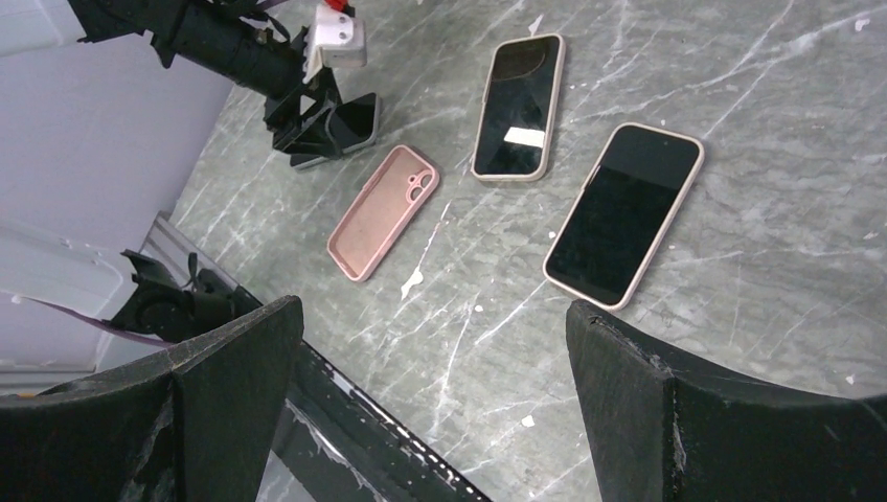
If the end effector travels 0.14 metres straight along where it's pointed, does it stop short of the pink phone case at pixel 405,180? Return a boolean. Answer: true
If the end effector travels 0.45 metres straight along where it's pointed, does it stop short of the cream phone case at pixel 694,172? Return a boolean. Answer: false
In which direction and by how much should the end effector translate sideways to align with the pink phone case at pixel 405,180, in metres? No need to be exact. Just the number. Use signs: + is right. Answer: -0.05
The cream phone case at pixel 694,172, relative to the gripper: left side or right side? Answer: right
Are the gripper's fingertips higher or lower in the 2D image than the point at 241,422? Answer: higher
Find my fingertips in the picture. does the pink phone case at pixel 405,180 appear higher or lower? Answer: higher
